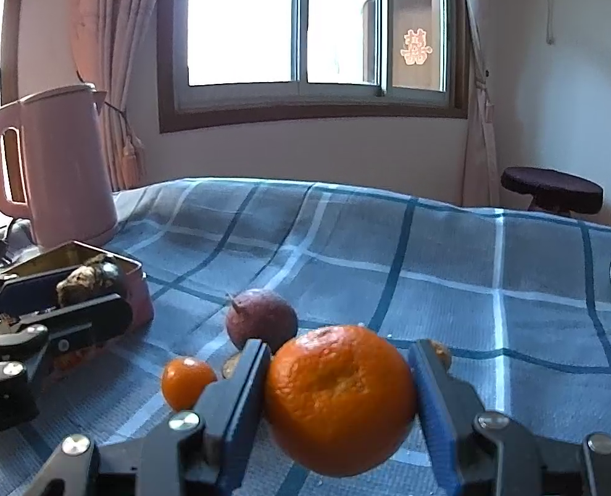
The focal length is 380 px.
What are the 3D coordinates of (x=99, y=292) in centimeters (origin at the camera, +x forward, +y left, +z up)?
(15.1, 9.3, -1.9)

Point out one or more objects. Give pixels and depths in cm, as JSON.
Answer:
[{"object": "purple passion fruit", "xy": [261, 320], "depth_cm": 24.5}, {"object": "large orange", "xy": [340, 399], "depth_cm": 9.1}]

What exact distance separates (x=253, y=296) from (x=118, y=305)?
0.380 feet

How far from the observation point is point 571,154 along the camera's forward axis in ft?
6.307

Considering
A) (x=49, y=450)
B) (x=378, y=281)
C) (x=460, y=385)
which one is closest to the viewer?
(x=460, y=385)

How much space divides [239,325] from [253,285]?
0.119 meters

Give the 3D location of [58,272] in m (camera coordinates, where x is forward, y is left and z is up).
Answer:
(0.169, 0.131, -0.012)

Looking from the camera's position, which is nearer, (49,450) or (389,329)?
(49,450)

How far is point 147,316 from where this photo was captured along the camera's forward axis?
0.309 m

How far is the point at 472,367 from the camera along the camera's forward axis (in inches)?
9.41

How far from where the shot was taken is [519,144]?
2.209 metres

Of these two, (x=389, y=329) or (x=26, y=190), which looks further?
(x=26, y=190)

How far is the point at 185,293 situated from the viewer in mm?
356

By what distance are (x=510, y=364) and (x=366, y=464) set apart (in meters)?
0.190

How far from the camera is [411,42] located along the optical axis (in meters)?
1.910

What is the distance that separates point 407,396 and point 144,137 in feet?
4.132

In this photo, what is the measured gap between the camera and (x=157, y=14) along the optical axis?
3.326ft

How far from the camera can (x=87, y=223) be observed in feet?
1.523
